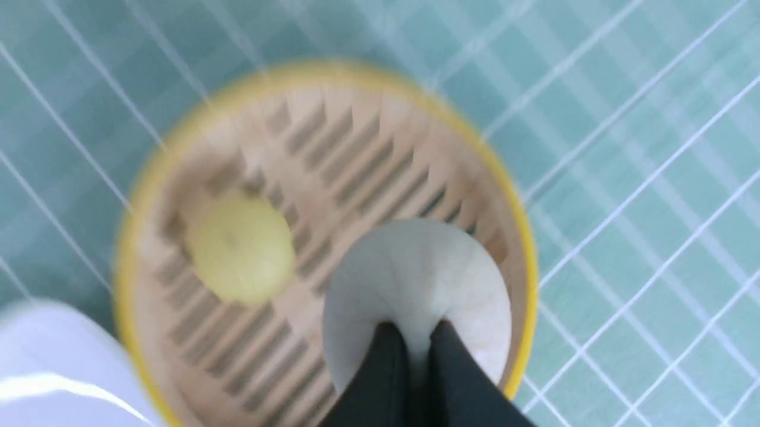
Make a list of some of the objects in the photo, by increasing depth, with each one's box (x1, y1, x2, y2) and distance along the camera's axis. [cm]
1. yellow round object: [185, 193, 295, 305]; 28.3 cm
2. white plastic bowl: [0, 300, 165, 427]; 32.1 cm
3. round wooden basket: [115, 63, 537, 427]; 33.2 cm

